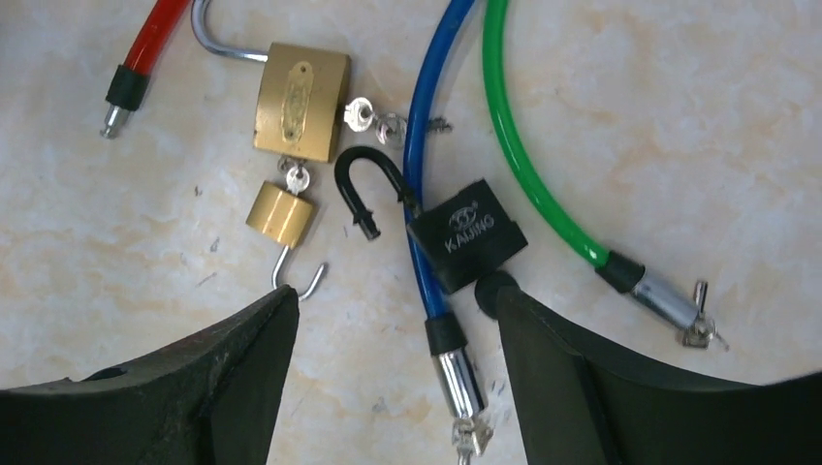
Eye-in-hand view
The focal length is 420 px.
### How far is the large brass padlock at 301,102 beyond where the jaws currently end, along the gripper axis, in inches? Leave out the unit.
5.7

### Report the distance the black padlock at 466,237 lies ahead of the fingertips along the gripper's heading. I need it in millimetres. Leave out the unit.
71

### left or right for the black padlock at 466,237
right

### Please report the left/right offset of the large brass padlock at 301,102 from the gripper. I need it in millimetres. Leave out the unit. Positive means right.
-62

